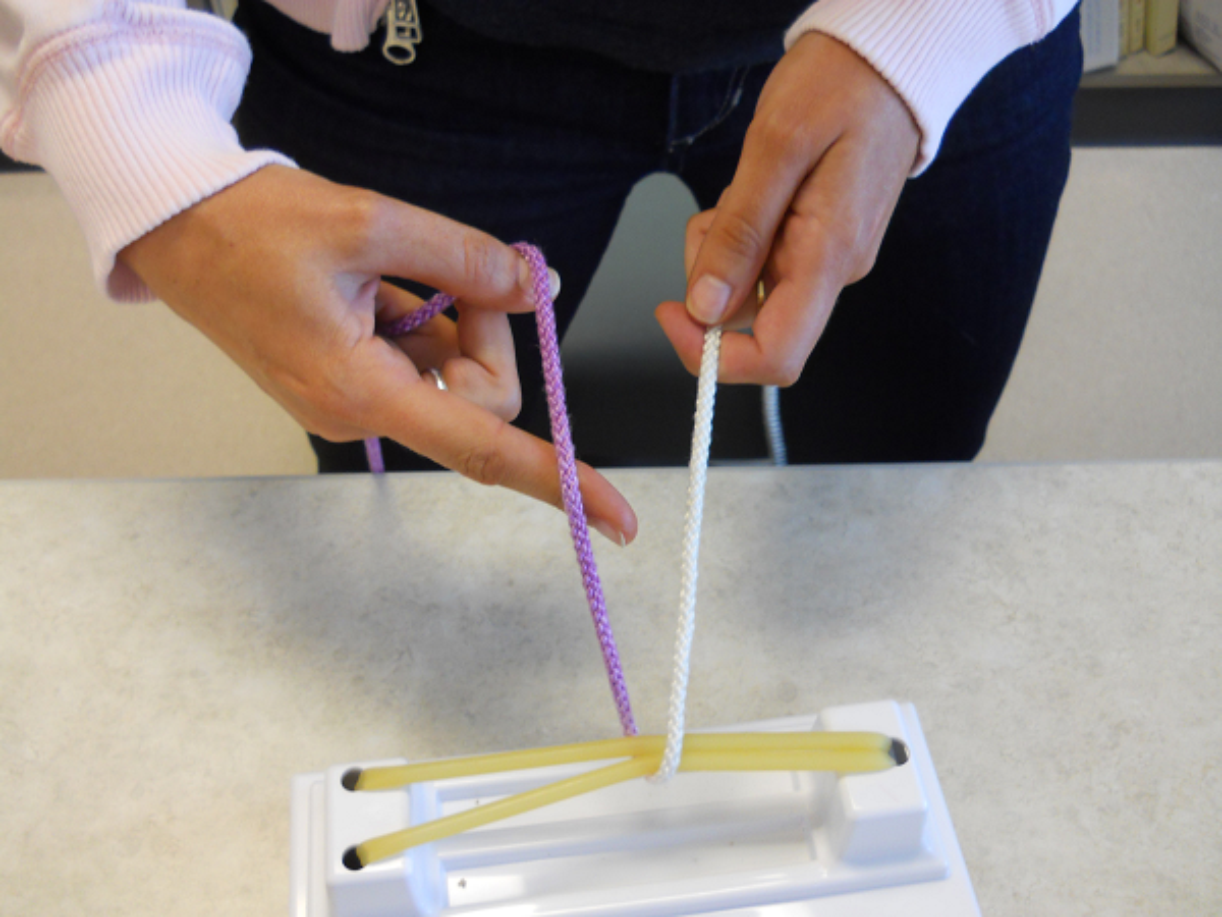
Operator: How far does the camera sit from the white braided cord at pixel (689,551), in centimeters? Digits only.
Robot: 38.3
Operator: What is the depth value of the purple braided cord at pixel (571,479), in centimeters? Digits only.
Robot: 39.5
